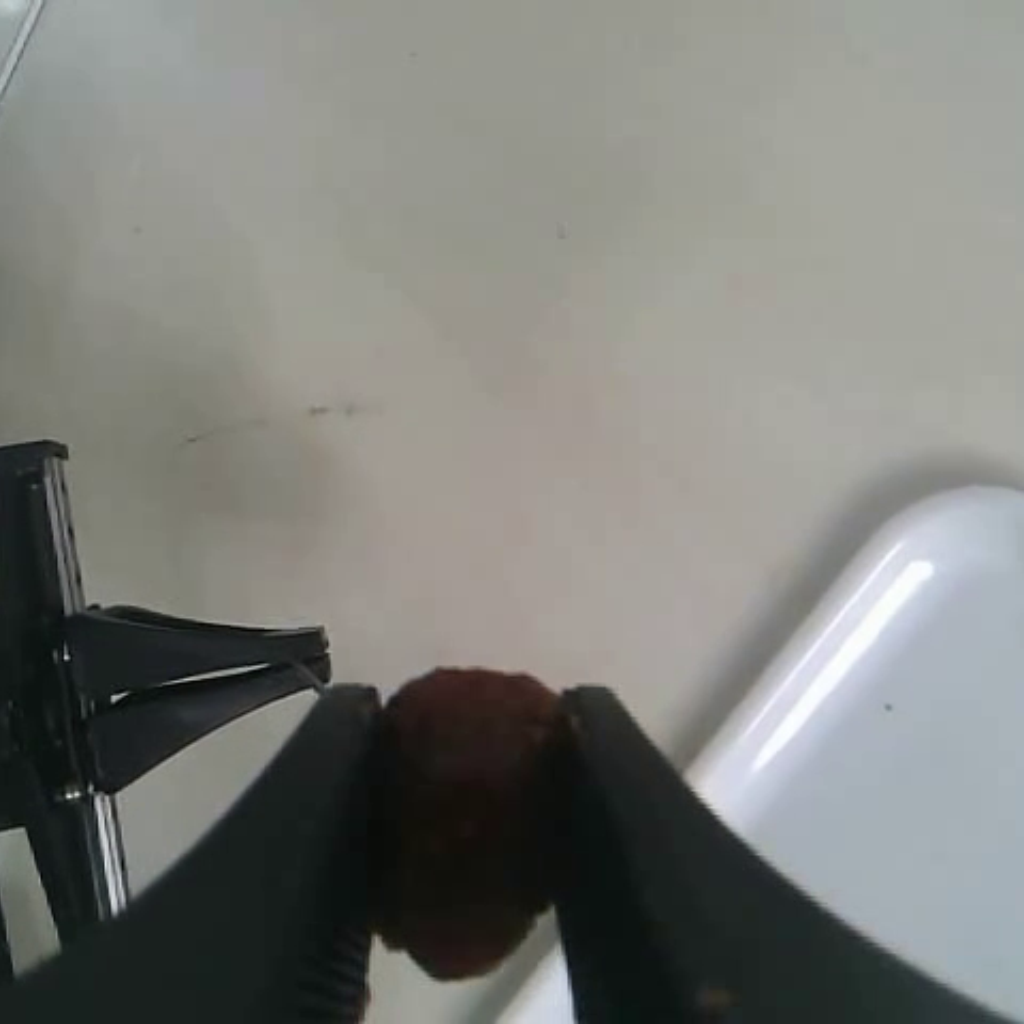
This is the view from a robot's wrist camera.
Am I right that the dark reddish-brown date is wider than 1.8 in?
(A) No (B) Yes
A

